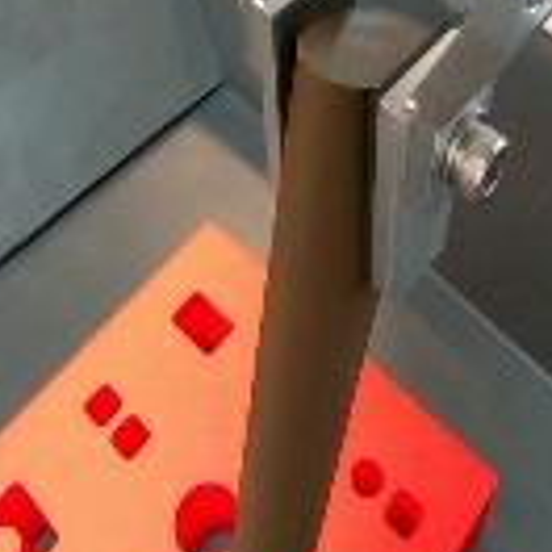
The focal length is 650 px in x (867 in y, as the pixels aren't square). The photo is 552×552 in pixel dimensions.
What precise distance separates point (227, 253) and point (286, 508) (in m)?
0.264

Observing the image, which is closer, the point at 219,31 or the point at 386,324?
the point at 386,324

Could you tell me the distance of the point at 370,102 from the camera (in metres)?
0.123

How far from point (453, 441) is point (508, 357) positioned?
10.5cm

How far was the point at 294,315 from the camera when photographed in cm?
14.9

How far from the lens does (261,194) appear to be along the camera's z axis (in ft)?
1.743

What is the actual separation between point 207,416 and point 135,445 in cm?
4.7

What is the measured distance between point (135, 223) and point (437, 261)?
0.767 feet

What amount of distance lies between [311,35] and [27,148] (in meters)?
0.436

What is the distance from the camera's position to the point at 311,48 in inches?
5.06

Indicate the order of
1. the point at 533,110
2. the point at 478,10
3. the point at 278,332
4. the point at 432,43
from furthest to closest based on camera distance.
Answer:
the point at 533,110, the point at 278,332, the point at 432,43, the point at 478,10

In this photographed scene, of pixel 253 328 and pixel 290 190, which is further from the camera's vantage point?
pixel 253 328

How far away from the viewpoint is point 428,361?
17.40 inches

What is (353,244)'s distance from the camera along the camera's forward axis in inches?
5.46

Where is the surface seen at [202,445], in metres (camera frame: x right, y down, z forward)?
(-0.041, 0.072, 0.366)

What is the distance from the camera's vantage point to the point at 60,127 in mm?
530

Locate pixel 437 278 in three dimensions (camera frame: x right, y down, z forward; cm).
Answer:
(11.9, 0.1, 47.6)

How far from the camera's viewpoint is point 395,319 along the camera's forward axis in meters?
0.461

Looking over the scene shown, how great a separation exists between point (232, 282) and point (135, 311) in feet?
0.203

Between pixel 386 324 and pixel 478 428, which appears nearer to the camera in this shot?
pixel 478 428

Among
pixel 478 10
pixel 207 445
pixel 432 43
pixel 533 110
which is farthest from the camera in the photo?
pixel 533 110

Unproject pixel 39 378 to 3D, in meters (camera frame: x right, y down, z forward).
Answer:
(-0.162, 0.053, 0.457)

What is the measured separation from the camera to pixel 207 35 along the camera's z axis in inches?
23.23
